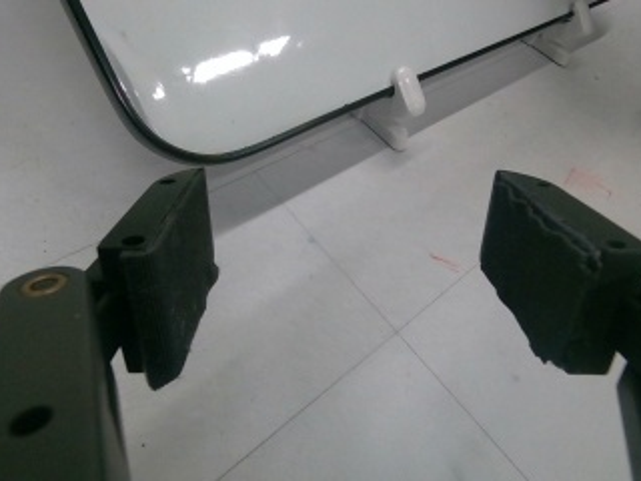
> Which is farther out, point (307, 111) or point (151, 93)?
Point (307, 111).
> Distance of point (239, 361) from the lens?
14.4 cm.
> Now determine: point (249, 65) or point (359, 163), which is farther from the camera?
Point (359, 163).
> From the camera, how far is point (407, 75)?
19.5 cm.
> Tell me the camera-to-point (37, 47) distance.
21.2 cm.
